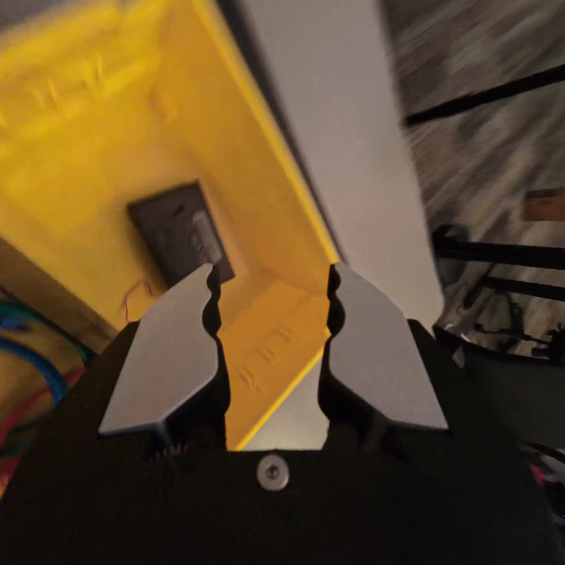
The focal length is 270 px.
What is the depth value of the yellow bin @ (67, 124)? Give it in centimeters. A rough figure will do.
About 14 centimeters.
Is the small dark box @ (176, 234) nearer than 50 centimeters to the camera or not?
Yes.
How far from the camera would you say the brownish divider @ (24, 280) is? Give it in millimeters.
About 140 millimeters from the camera.
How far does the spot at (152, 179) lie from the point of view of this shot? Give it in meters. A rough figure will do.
Roughly 0.21 meters from the viewpoint.
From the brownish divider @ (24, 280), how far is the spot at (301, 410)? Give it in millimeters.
Looks like 313 millimeters.
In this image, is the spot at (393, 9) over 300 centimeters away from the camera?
No.
